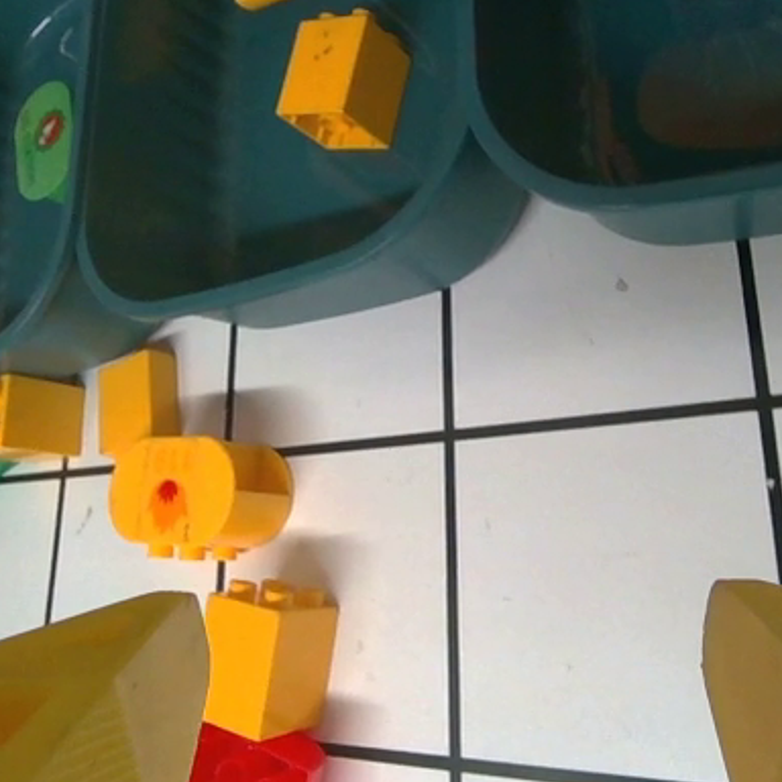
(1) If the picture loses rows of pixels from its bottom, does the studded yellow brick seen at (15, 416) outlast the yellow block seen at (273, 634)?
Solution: yes
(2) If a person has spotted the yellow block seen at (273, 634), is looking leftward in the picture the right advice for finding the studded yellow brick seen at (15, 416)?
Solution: yes
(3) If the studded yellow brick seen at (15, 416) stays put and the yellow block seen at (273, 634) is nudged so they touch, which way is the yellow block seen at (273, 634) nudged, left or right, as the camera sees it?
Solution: left
